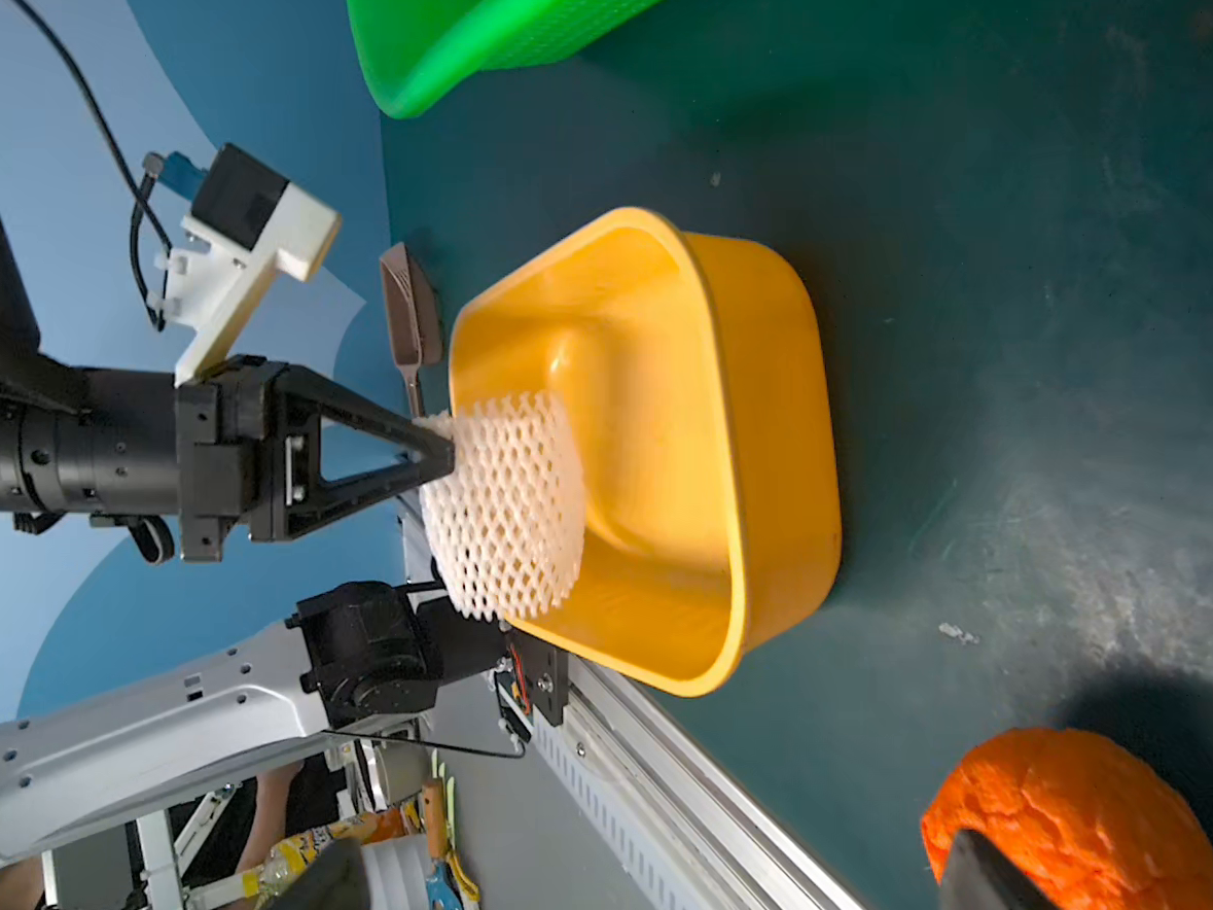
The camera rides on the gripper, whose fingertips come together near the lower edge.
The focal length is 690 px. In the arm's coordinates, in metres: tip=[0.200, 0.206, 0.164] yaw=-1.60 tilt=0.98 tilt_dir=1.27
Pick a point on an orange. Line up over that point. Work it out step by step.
Orange: at (1066, 801)
Spot straight below the gripper: (1142, 612)
Gap right in the image ≈ 0.005 m (as if seen from straight overhead; perspective puts the point's pixel left of the landing spot)
Gap up in the image ≈ -0.033 m
Image right, in the arm's axes = (cos(yaw), sin(yaw)) = (cos(-1.60), sin(-1.60)) = (-0.029, -1.000)
Image up, in the arm's axes = (-sin(yaw), cos(yaw)) = (1.000, -0.029)
Move = gap right × image right + gap up × image up = 0.005 × (-0.029, -1.000) + (-0.033) × (1.000, -0.029) = (-0.033, -0.004) m
Target = tip + move = (0.200, 0.206) + (-0.033, -0.004) = (0.167, 0.202) m
Length of the move = √((-0.033)² + (-0.004)²) = 0.033 m
Lined up before the move (within 0.02 m)? 0.033 ≥ 0.02, so no
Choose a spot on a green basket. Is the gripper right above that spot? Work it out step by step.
Green basket: at (497, 25)
Spot straight below the gripper: (1142, 612)
Gap right in the image ≈ -0.168 m
Gap up in the image ≈ 0.155 m
Image right, in the arm's axes = (cos(yaw), sin(yaw)) = (cos(-1.60), sin(-1.60)) = (-0.029, -1.000)
Image up, in the arm's axes = (-sin(yaw), cos(yaw)) = (1.000, -0.029)
Move = gap right × image right + gap up × image up = -0.168 × (-0.029, -1.000) + 0.155 × (1.000, -0.029) = (0.160, 0.164) m
Target = tip + move = (0.200, 0.206) + (0.160, 0.164) = (0.360, 0.370) m
Length of the move = √(0.160² + 0.164²) = 0.229 m
Lined up (within 0.02 m)? 0.229 ≥ 0.02, so no
